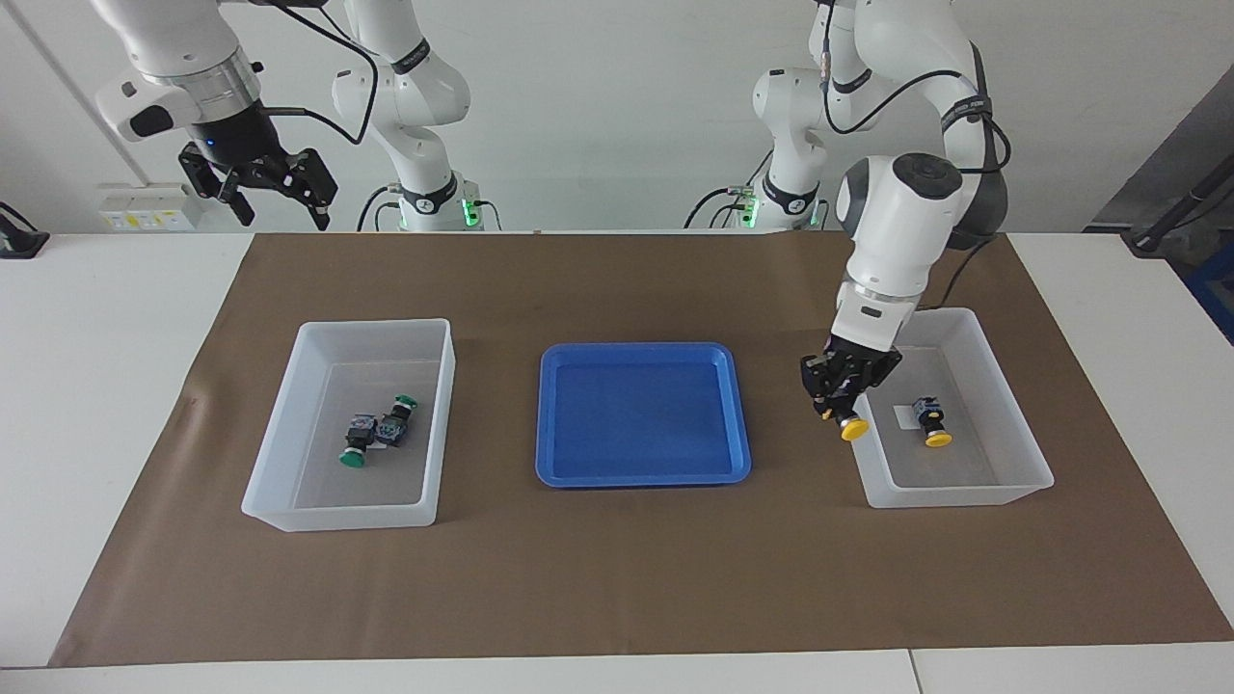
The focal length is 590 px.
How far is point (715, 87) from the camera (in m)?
1.67
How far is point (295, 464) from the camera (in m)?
0.92
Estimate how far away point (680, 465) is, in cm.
94.0
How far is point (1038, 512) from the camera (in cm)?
91.3
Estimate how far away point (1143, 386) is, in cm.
105.7
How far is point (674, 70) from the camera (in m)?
1.62
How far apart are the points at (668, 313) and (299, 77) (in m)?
1.25
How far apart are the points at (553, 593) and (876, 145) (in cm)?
167.6
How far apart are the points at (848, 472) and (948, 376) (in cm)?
29.9
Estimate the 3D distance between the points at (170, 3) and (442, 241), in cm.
75.6
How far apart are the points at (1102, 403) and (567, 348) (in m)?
0.94
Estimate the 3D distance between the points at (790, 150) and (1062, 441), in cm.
72.1
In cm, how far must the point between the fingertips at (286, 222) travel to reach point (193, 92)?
20.3
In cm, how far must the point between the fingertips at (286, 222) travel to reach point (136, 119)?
20.3
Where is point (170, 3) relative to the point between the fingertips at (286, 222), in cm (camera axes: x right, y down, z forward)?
4.4, -12.1, -24.2
